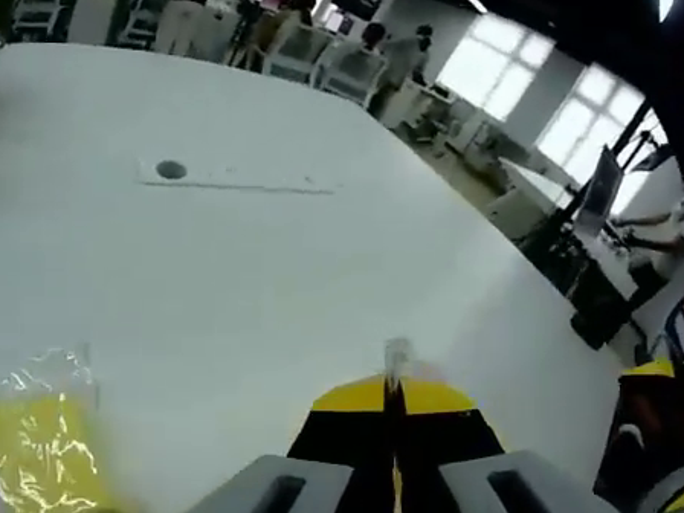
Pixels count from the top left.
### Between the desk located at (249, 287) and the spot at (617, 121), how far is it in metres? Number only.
5.15

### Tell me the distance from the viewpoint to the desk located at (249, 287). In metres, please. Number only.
0.30

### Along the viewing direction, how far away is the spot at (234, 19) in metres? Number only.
2.23

